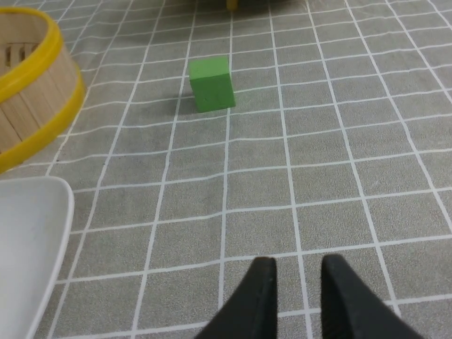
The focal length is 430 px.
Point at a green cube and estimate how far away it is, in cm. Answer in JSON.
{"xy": [208, 69], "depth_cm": 38.8}
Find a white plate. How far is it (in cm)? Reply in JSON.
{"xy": [20, 207], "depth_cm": 30.6}
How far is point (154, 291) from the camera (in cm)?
26.2
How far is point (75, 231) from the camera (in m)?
0.305
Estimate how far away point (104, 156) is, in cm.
36.6
